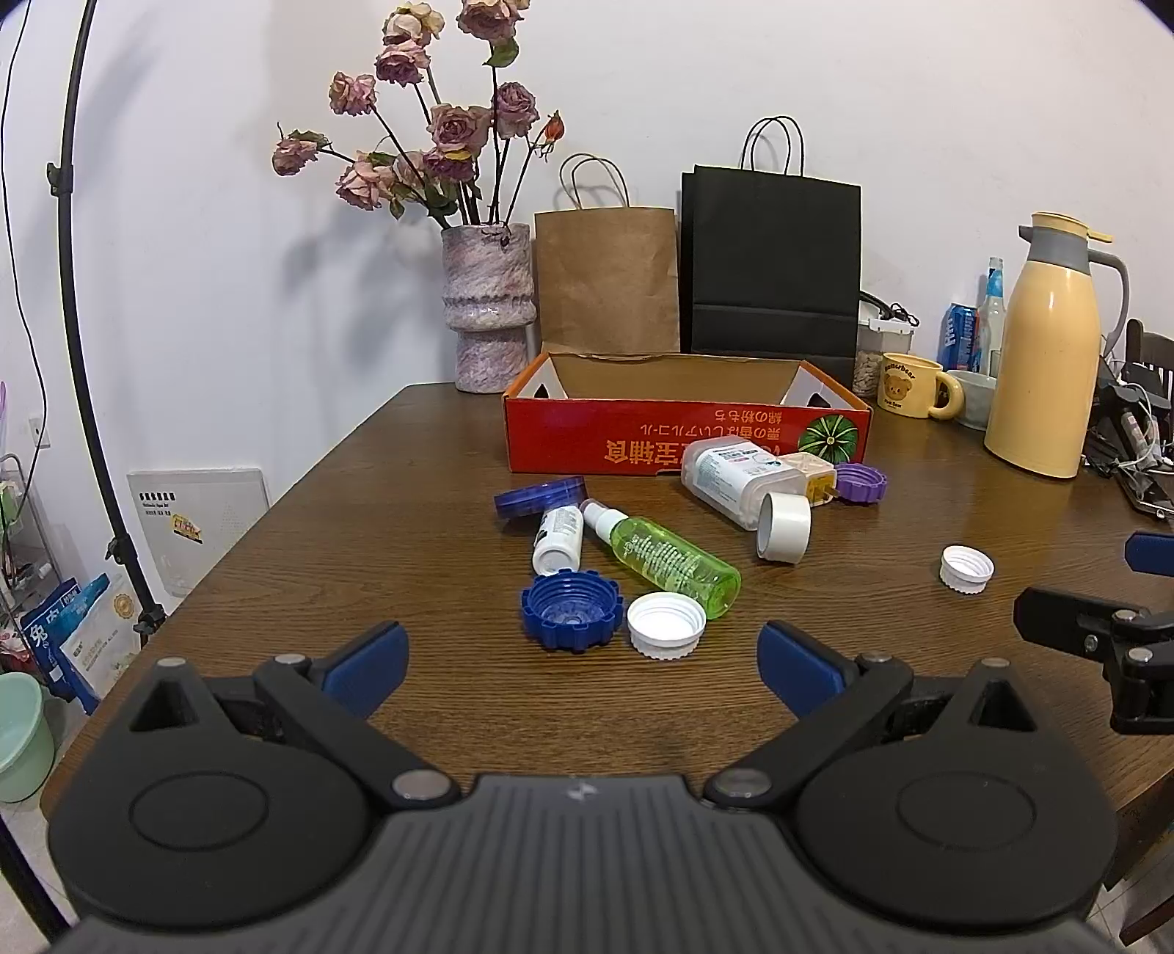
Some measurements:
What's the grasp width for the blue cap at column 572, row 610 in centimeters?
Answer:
5.2 cm.
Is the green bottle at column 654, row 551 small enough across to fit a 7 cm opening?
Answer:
Yes.
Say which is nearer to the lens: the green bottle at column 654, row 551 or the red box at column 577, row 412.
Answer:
The green bottle.
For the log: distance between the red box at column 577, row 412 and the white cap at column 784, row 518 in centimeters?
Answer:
20.5 cm.
